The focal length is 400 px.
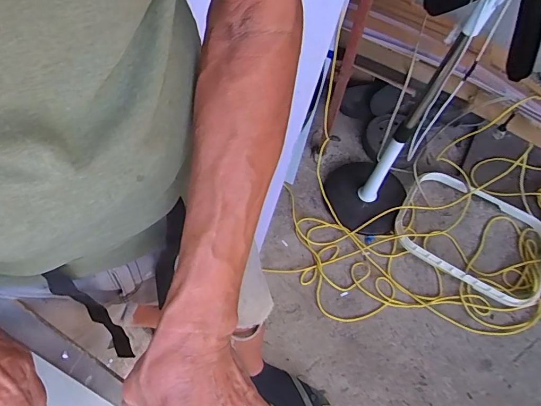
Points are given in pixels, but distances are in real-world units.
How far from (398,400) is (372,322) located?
0.685 feet

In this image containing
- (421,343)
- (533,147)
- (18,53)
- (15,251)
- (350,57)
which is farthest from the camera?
(533,147)

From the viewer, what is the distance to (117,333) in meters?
0.511

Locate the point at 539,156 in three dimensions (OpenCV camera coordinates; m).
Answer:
(0.891, -0.155, 1.394)

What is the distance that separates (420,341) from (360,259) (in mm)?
287

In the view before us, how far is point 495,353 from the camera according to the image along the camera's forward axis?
119.8 centimetres

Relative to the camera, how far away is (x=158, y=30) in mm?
227

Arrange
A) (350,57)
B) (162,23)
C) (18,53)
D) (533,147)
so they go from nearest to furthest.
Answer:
(18,53) → (162,23) → (350,57) → (533,147)

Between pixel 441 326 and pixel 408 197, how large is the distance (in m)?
0.412

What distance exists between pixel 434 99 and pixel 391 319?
64.0 cm

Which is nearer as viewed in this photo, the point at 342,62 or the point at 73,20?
the point at 73,20

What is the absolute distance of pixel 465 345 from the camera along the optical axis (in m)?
1.193

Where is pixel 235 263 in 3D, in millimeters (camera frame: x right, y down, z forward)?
(-26, 44, 285)

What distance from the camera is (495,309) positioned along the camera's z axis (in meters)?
1.231

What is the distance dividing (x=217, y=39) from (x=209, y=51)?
1.1cm

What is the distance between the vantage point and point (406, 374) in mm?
1127

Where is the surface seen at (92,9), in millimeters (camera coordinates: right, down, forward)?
(-80, -87, 173)

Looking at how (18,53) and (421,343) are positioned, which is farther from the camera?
(421,343)

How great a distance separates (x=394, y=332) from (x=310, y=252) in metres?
0.330

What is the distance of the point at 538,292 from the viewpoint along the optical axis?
1.280m

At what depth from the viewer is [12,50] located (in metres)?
0.162

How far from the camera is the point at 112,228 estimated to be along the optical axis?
29.4 centimetres

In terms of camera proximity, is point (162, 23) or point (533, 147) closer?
point (162, 23)
